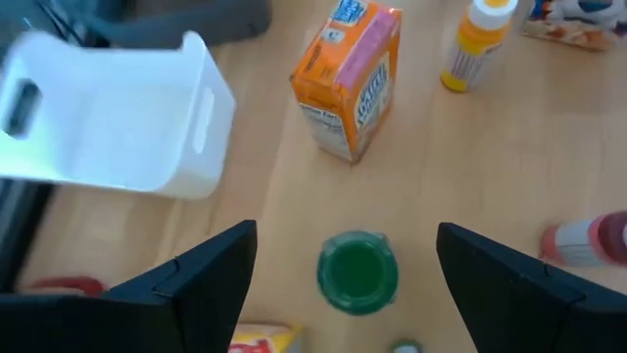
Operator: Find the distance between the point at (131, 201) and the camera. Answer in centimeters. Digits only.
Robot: 32.4
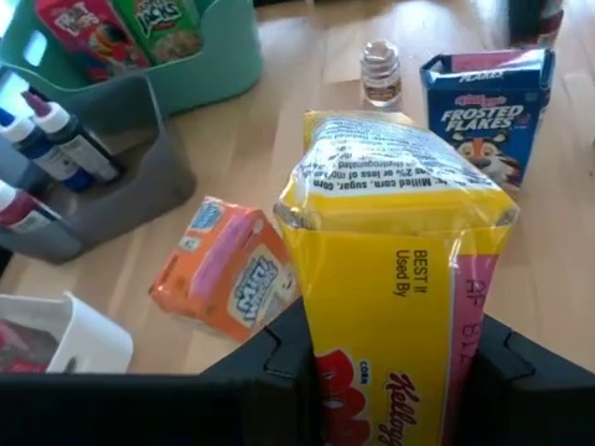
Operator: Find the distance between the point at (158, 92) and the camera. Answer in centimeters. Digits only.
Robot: 47.6
